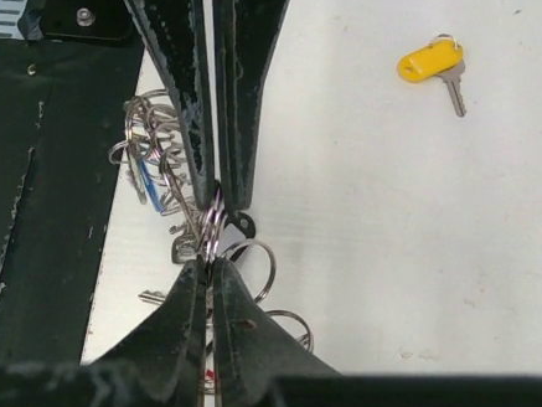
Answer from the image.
**camera to pixel x=445, y=207 distance pls
Reply in plain English.**
Measured from the camera, pixel x=445, y=207 is 359 mm away.

**What is the Euclidean distance between pixel x=254, y=271 and pixel x=533, y=298? Reply in plain English.**
Pixel x=254, y=271 and pixel x=533, y=298 sit about 170 mm from each other.

**Checking: how far is pixel x=84, y=129 from my camera right now? Reply in plain English.**
Pixel x=84, y=129 appears at a camera distance of 362 mm.

**Please report the distance between the lens and pixel x=30, y=253. Reply in plain English.**
The image puts pixel x=30, y=253 at a depth of 328 mm.

**Estimate the distance that separates pixel x=84, y=129 and pixel x=485, y=336. Reply in plain English.**
Pixel x=485, y=336 lies at a distance from pixel x=84, y=129 of about 289 mm.

**Pixel x=533, y=298 and pixel x=241, y=71: which of them is farther from the lens? Reply in plain English.**
Out of pixel x=533, y=298 and pixel x=241, y=71, the one further from the camera is pixel x=533, y=298.

**What is the Euclidean distance between pixel x=30, y=253 and pixel x=241, y=71? Reply in plain English.**
Measured point to point, pixel x=30, y=253 and pixel x=241, y=71 are 260 mm apart.

